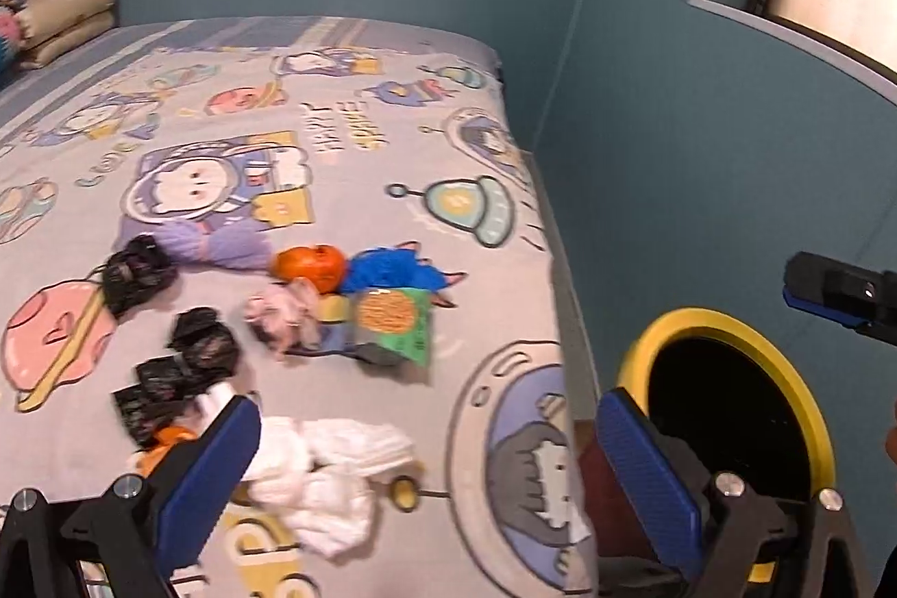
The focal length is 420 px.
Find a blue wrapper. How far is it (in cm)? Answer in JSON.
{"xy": [386, 269], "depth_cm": 38.7}
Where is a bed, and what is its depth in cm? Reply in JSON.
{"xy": [359, 101], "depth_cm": 72.5}
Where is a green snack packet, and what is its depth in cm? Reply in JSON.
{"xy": [393, 327], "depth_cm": 31.9}
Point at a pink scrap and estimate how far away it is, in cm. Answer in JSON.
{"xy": [284, 317], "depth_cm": 31.2}
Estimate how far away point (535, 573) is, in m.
0.231
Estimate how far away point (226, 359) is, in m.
0.285
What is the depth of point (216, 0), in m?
1.362
